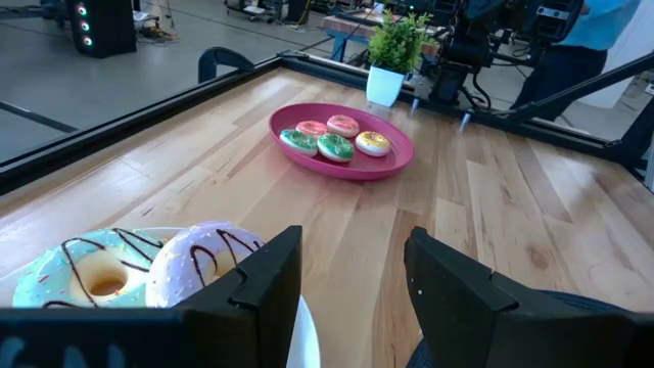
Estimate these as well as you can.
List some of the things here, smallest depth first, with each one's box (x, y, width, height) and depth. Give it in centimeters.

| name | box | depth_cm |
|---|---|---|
| purple frosted donut | [145, 222, 119, 86] | 14.2 |
| light blue frosted donut | [13, 228, 151, 80] | 16.6 |
| dark blue mesh object | [407, 290, 217, 78] | 29.8 |
| green frosted donut | [280, 129, 37, 27] | 40.6 |
| green frosted donut | [318, 133, 37, 30] | 41.3 |
| pink oval plate | [270, 103, 144, 77] | 42.9 |
| pink frosted donut | [295, 121, 32, 17] | 45.3 |
| yellow frosted donut | [356, 131, 34, 25] | 45.4 |
| pink frosted donut | [327, 114, 33, 24] | 48.6 |
| green potted plant | [367, 11, 65, 95] | 60.8 |
| black speaker | [66, 0, 70, 58] | 311.2 |

